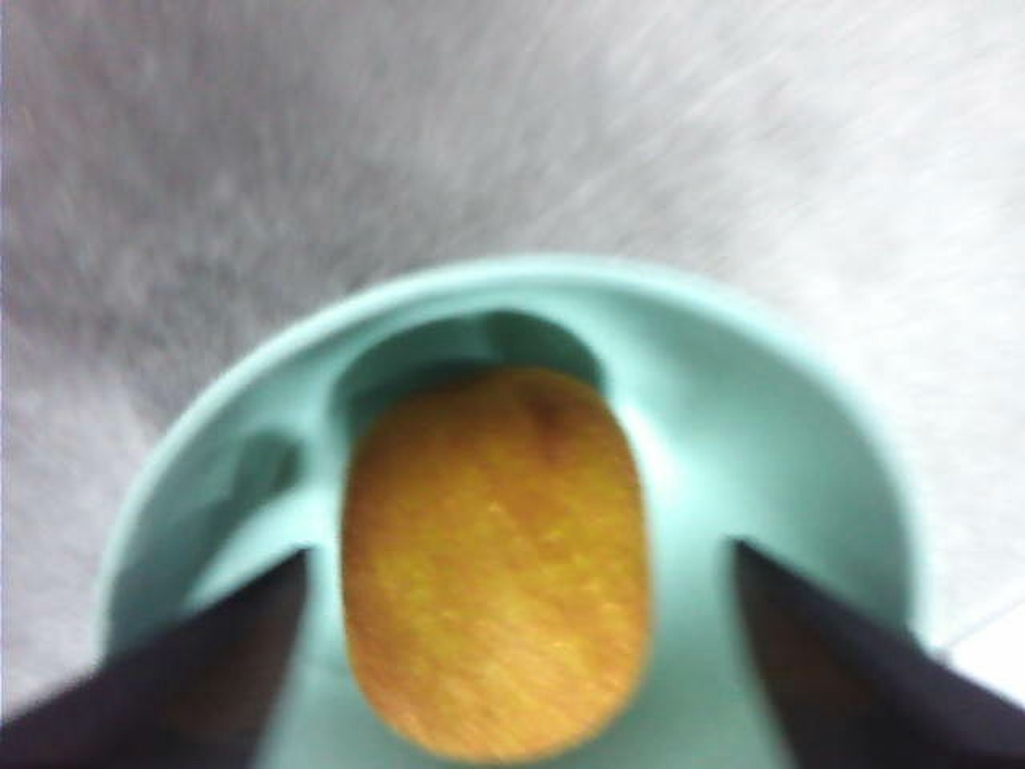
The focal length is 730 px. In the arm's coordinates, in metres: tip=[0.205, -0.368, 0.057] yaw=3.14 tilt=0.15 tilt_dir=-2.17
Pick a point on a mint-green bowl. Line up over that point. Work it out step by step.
Mint-green bowl: pixel (753, 447)
Going straight down, the gripper lands at: (530, 560)
Error right in the picture ≈ 0.051 m
Error up in the picture ≈ 0.008 m
Picture right, in the arm's axes = (cos(yaw), sin(yaw)) = (cos(3.14), sin(3.14)) = (-1.000, 0.002)
Picture up, in the arm's axes = (-sin(yaw), cos(yaw)) = (-0.002, -1.000)
Move = error right × picture right + error up × picture up = 0.051 × (-1.000, 0.002) + 0.008 × (-0.002, -1.000) = (-0.051, -0.008) m
Goal = tip + move = (0.205, -0.368) + (-0.051, -0.008) = (0.154, -0.376) m
Distance to move = √((-0.051)² + (-0.008)²) = 0.052 m
Lined up before the move (within 0.02 m)? 0.052 ≥ 0.02, so no
